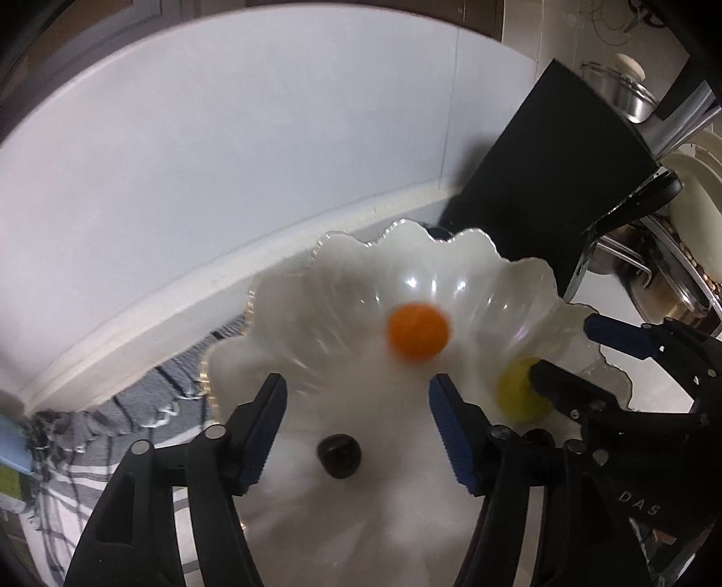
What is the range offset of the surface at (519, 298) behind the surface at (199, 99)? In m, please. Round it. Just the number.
0.09
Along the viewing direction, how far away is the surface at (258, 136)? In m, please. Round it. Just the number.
0.16
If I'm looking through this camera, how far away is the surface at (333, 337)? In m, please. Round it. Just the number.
0.21
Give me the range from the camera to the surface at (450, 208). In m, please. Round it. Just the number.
0.28
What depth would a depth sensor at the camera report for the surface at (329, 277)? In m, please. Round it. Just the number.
0.21
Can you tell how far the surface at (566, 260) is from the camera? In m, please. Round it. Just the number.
0.18
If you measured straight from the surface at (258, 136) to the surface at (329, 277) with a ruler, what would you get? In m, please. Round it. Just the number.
0.12
